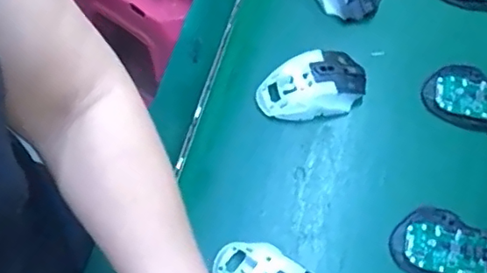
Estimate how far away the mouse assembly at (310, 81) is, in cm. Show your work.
Edge pixels: (255, 94), (366, 77)
True size ~ 11.9 cm
Size in the image = sqrt((366 - 255)**2 + (94 - 77)**2) = 112 px
Focal length ~ 560 px
Distance from the camera = focal length * true size / size in the image = 560 * 11.9 / 112 = 59.5 cm
